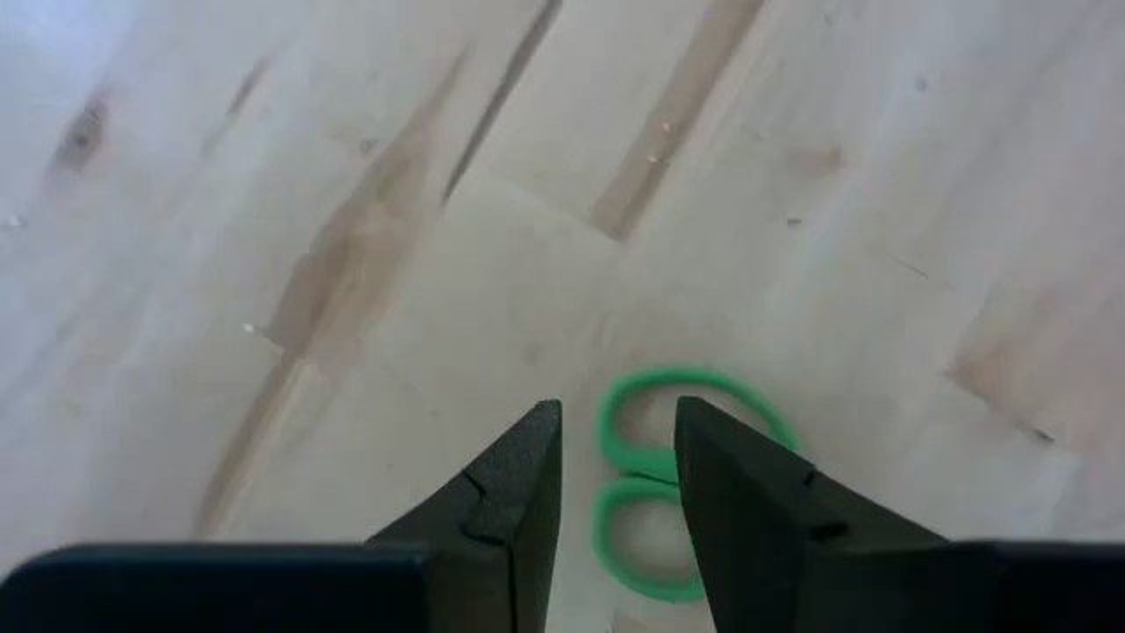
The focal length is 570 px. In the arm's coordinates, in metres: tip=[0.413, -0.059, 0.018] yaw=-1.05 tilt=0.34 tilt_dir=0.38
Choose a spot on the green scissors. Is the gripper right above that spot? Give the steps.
Green scissors: at (645, 482)
Going straight down, the gripper lands at: (603, 399)
Gap right in the image ≈ 0.011 m
Gap up in the image ≈ -0.020 m
Image right, in the arm's axes = (cos(yaw), sin(yaw)) = (cos(-1.05), sin(-1.05)) = (0.498, -0.867)
Image up, in the arm's axes = (-sin(yaw), cos(yaw)) = (0.867, 0.498)
Move = gap right * image right + gap up * image up = 0.011 * (0.498, -0.867) + (-0.020) * (0.867, 0.498) = (-0.012, -0.019) m
New position = tip + move = (0.413, -0.059) + (-0.012, -0.019) = (0.401, -0.078) m
Length of the move = sqrt((-0.012)^2 + (-0.019)^2) = 0.022 m
Lined up (within 0.02 m)? 0.022 >= 0.02, so no
